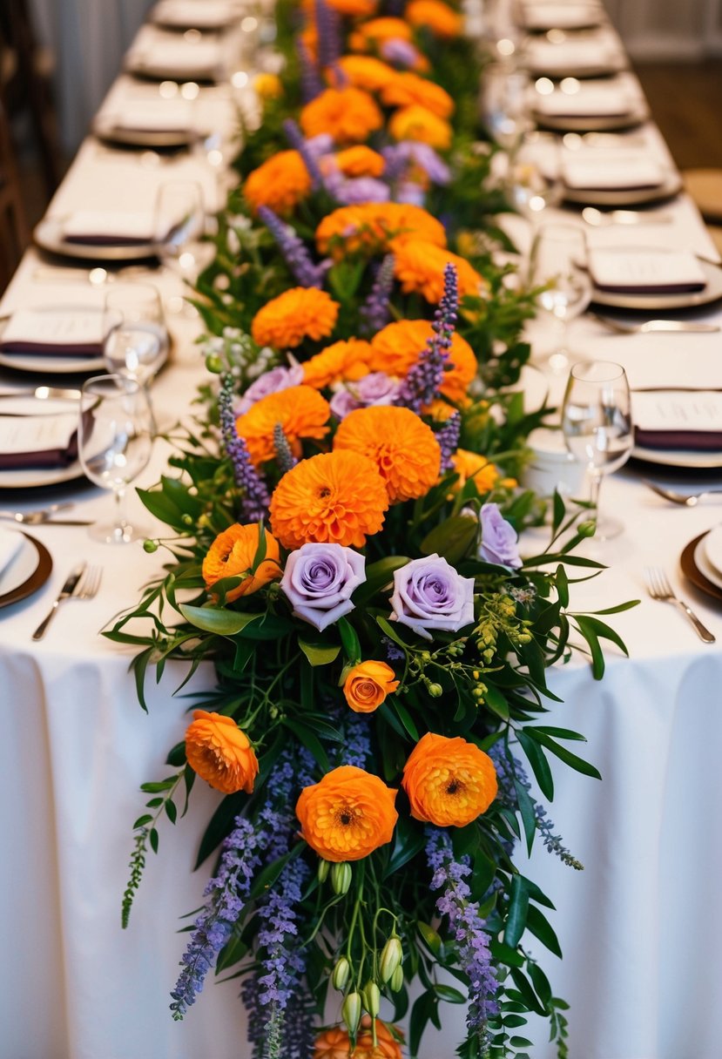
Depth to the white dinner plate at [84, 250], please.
3.54 m
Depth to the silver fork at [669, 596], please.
2.48 m
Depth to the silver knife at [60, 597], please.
2.48 m
